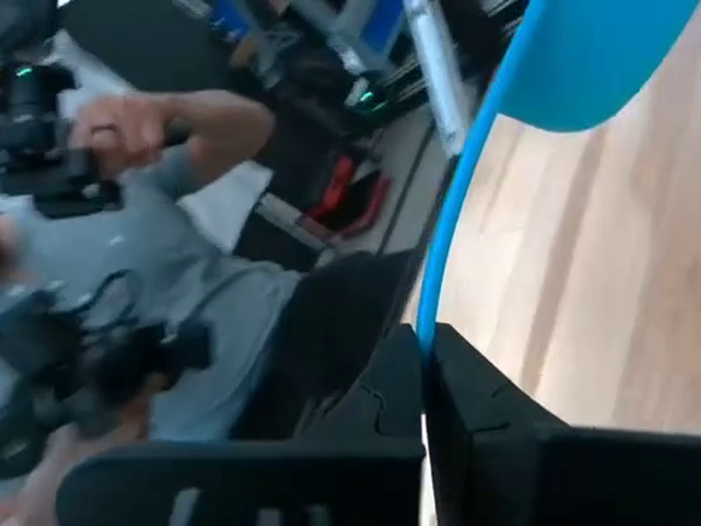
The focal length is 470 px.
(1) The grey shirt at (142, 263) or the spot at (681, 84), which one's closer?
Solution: The spot at (681, 84)
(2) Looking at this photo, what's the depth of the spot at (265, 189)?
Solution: 1.9 m
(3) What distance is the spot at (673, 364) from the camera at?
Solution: 0.2 m
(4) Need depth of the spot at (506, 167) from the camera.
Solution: 0.4 m
